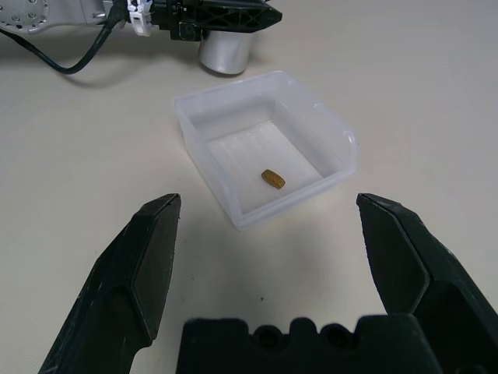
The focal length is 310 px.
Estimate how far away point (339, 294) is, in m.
0.18
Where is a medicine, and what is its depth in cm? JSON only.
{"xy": [272, 178], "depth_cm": 22.5}
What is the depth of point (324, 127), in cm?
25.6
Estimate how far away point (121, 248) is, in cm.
8.2
